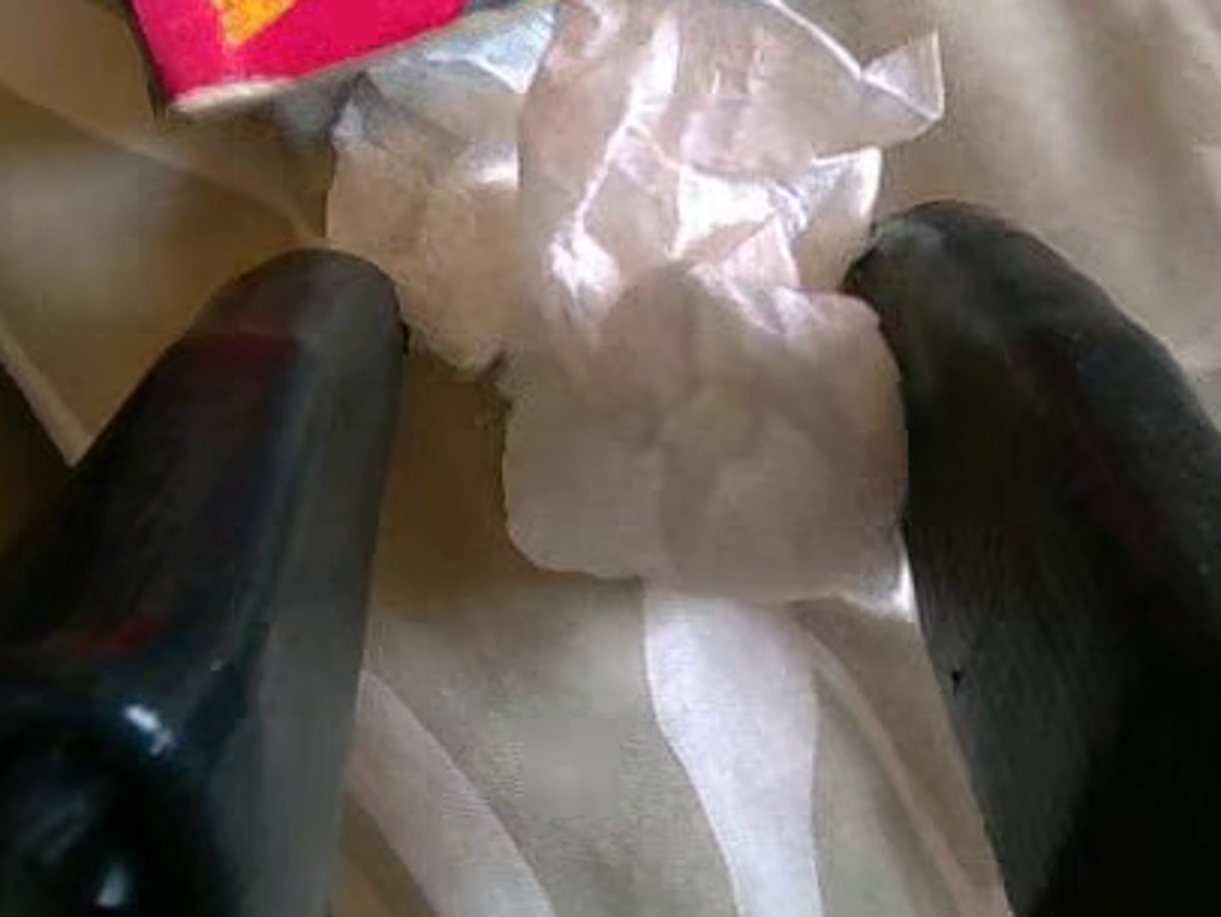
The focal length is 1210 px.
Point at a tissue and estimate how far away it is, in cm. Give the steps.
Pixel: (615, 193)
Endpoints: (357, 250), (839, 296)
Span in pixels = √((839 − 357)² + (296 − 250)²) = 484 px
Actual span ≈ 4.1 cm
Depth = focal length × actual span / span in pixels = 1210 × 4.1 / 484 = 10.2 cm
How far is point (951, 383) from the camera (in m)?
0.09
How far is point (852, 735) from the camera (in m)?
0.11
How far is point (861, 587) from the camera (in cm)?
9.9
